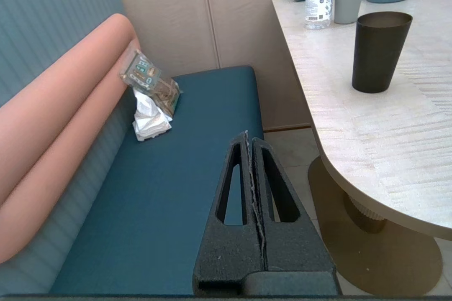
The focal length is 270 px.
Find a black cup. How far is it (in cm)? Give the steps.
Position in the image: (370, 54)
Endpoints: (355, 43), (398, 57)
Size in pixels = sqrt((398 - 355)**2 + (57 - 43)**2) = 45 px
Real size ~ 7.0 cm
Distance from the camera = focal length * real size / size in pixels = 270 * 7.0 / 45 = 42.0 cm
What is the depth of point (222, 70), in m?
1.353
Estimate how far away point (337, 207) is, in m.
1.121
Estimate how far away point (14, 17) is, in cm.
59.4
